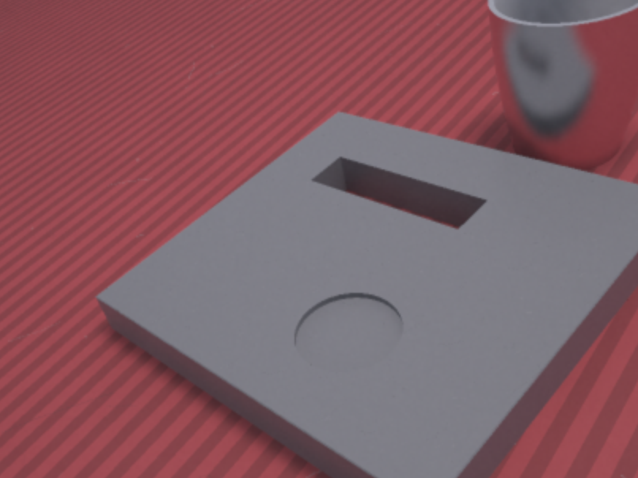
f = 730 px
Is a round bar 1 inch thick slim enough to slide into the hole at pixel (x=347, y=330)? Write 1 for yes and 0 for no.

1

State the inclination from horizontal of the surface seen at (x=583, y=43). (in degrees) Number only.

88

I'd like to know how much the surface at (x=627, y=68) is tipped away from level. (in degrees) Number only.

84

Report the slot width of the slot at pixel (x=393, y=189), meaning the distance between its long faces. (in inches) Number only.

1

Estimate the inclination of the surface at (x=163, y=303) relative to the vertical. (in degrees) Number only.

90

